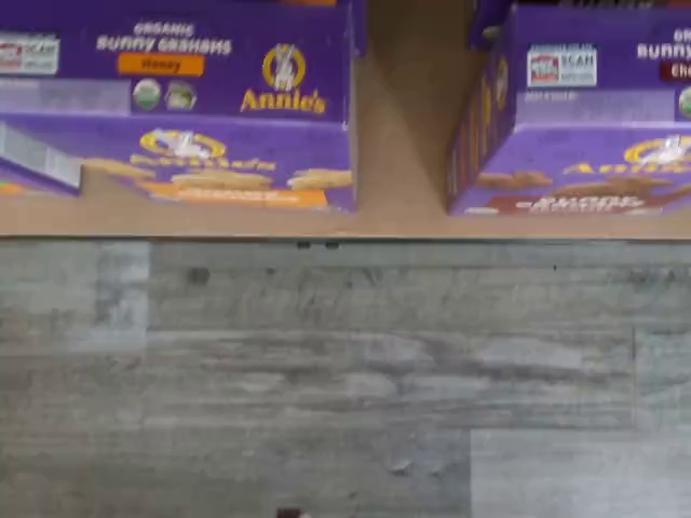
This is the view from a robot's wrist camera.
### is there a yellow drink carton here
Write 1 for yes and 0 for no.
0

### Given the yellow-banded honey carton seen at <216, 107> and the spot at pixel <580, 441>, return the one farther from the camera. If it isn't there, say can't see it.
The spot at pixel <580, 441>

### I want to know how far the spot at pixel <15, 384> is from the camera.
About 0.504 m

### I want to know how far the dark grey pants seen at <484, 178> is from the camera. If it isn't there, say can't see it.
can't see it

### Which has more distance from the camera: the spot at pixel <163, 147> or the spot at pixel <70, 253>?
The spot at pixel <70, 253>

